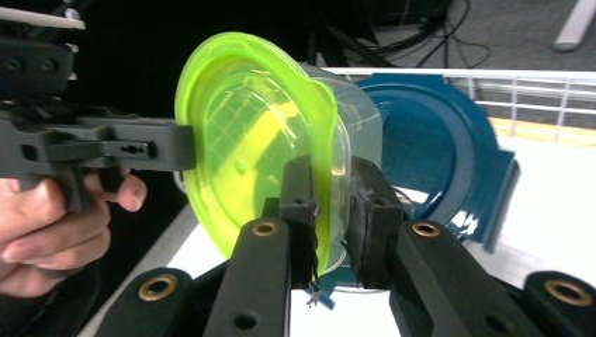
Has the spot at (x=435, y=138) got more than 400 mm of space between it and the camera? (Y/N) N.
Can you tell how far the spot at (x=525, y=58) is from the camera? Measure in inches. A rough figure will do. Approximately 51 in.
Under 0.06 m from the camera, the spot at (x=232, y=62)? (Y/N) N.
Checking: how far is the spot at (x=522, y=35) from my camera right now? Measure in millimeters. Approximately 1359 mm.
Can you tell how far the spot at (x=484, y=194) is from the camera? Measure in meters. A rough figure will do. Approximately 0.14 m.
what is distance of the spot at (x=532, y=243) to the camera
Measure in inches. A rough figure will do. Approximately 13 in.
